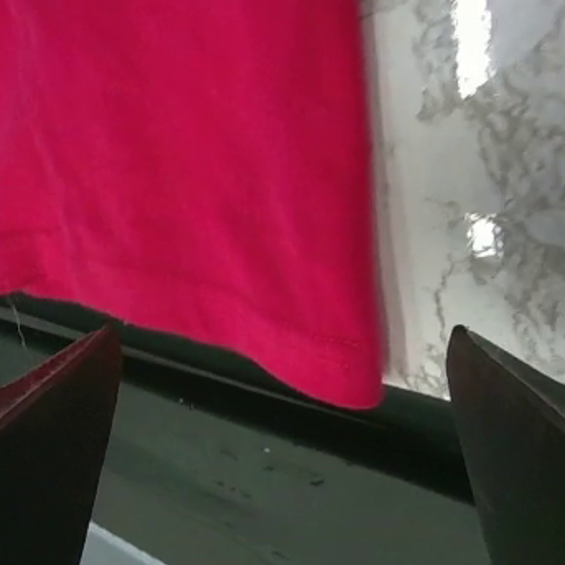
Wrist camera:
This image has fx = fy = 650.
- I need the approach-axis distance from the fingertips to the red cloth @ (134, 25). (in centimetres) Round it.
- 9 cm
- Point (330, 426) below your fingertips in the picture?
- Yes
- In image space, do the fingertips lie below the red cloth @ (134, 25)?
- Yes
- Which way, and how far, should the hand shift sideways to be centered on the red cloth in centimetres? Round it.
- Left: 4 cm
